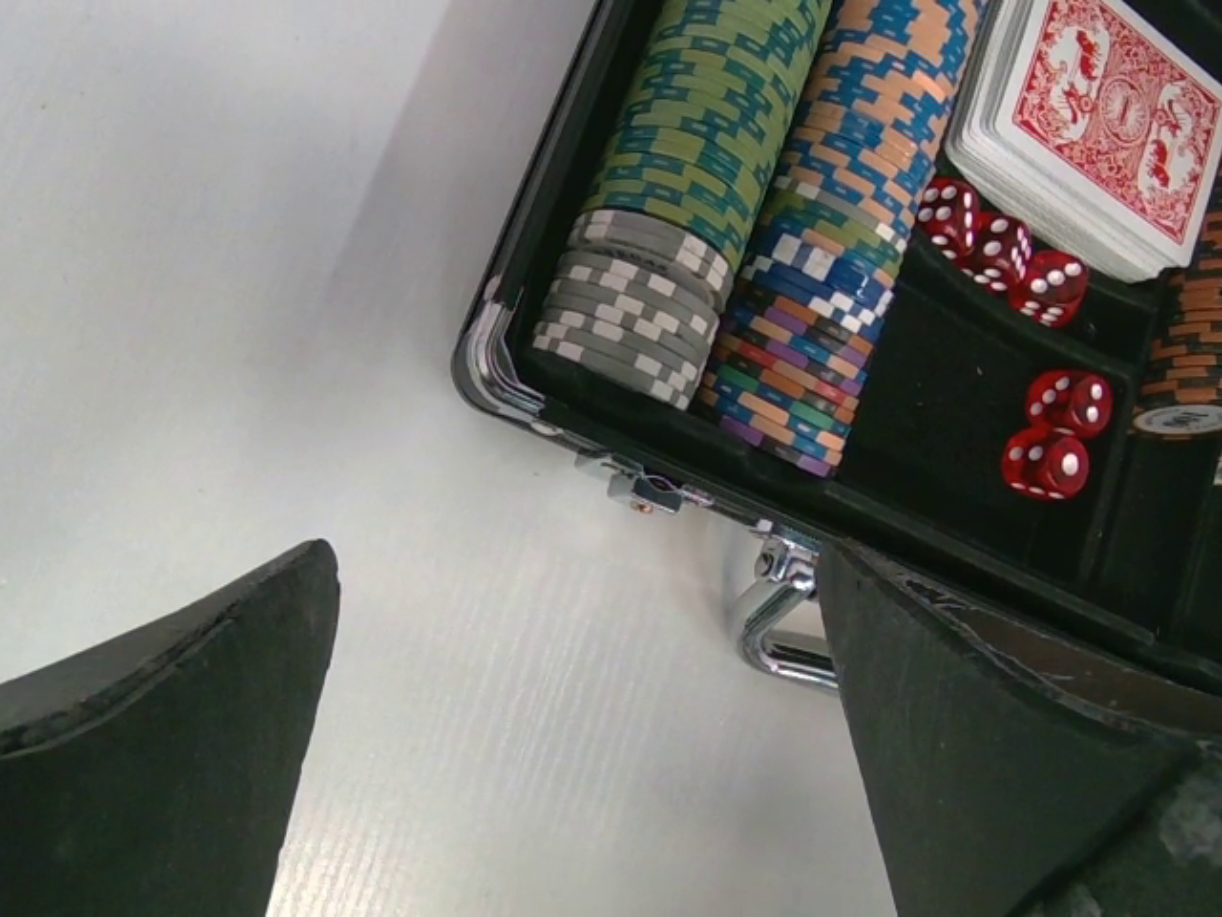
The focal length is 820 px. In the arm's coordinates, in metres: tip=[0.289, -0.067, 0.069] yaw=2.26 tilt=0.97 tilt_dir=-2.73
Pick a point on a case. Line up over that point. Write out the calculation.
Case: at (1169, 568)
Where the gripper would land: (488, 539)
Error right in the picture ≈ 0.223 m
Error up in the picture ≈ -0.015 m
Picture right, in the arm's axes = (cos(yaw), sin(yaw)) = (cos(2.26), sin(2.26)) = (-0.636, 0.772)
Picture up, in the arm's axes = (-sin(yaw), cos(yaw)) = (-0.772, -0.636)
Move = error right · picture right + error up · picture up = 0.223 · (-0.636, 0.772) + (-0.015) · (-0.772, -0.636) = (-0.130, 0.182) m
Target = tip + move = (0.289, -0.067) + (-0.130, 0.182) = (0.159, 0.115) m
Distance to move = √((-0.130)² + 0.182²) = 0.224 m
Lined up before moving (within 0.02 m)? 0.224 ≥ 0.02, so no
